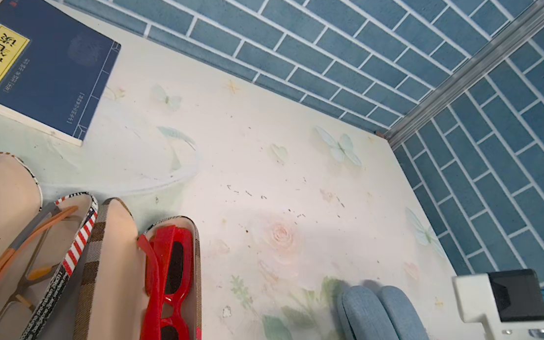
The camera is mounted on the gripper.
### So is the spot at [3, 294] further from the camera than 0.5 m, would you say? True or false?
False.

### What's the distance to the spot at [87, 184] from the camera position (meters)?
The depth is 0.310 m.

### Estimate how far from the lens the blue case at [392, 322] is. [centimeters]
Close to 42.9 cm.

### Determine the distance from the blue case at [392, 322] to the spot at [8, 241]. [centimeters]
About 43.2 cm, straight-line.

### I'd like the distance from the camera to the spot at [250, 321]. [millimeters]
Around 335 mm.

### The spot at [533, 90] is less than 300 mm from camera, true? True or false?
False.

